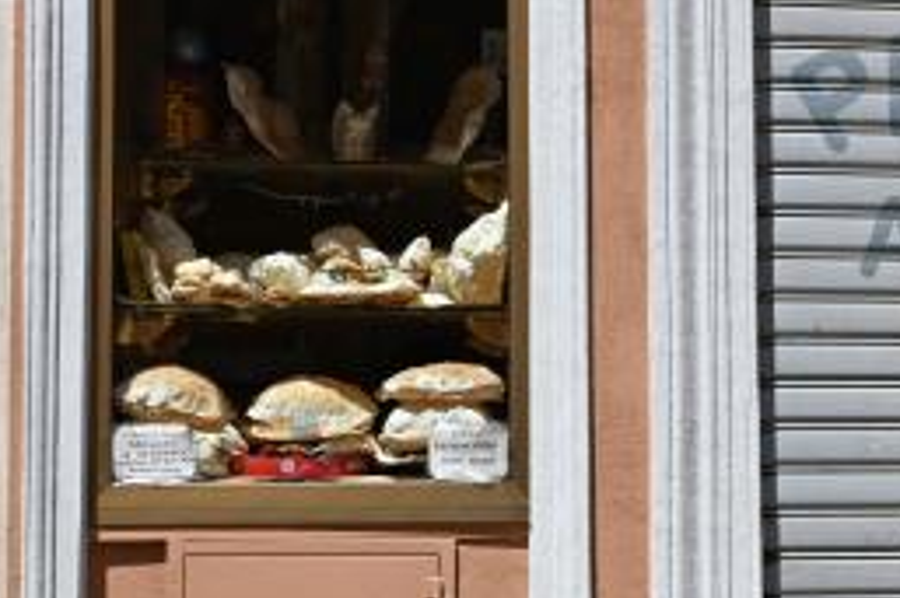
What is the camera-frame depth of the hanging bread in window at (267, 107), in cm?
640.2
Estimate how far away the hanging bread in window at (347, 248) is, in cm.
637.1
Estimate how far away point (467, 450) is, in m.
6.184
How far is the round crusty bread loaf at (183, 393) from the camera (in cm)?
609.8
